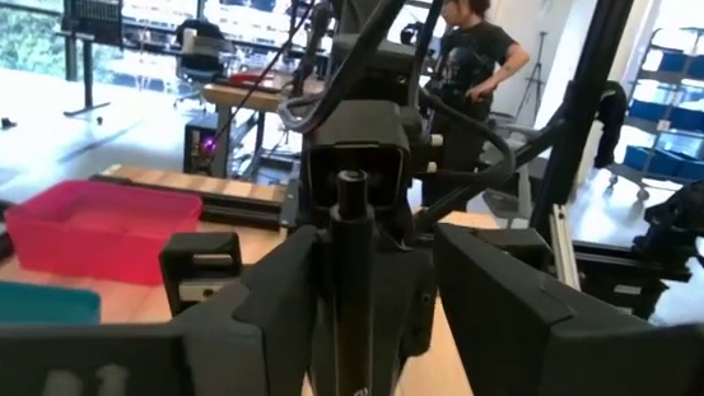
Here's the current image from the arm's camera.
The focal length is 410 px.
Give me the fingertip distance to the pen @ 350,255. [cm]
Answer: 1.4 centimetres
